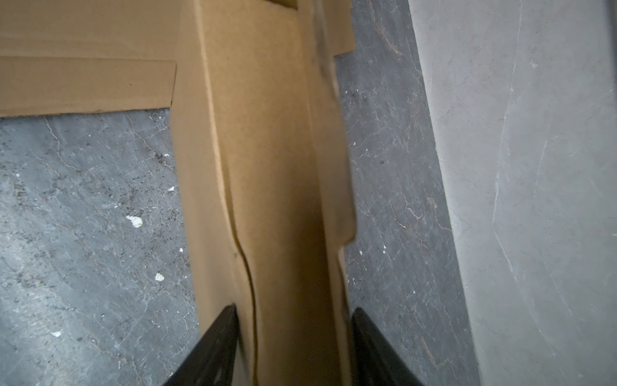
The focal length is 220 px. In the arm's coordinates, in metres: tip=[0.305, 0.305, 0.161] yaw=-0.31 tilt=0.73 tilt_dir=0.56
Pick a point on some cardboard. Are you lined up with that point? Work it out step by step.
Cardboard: pixel (255, 110)
Going straight down, the gripper lands at: (218, 255)
Error right in the image ~ -0.023 m (as if seen from straight overhead; perspective puts the point's pixel right of the landing spot)
Error up in the image ~ 0.077 m
Image right, in the arm's axes = (cos(yaw), sin(yaw)) = (cos(-0.31), sin(-0.31)) = (0.952, -0.305)
Image up, in the arm's axes = (-sin(yaw), cos(yaw)) = (0.305, 0.952)
Move = error right * image right + error up * image up = -0.023 * (0.952, -0.305) + 0.077 * (0.305, 0.952) = (0.002, 0.080) m
Target = tip + move = (0.305, 0.305) + (0.002, 0.080) = (0.307, 0.385) m
Distance to move = sqrt(0.002**2 + 0.080**2) = 0.080 m
Lined up (within 0.02 m)? 0.080 >= 0.02, so no
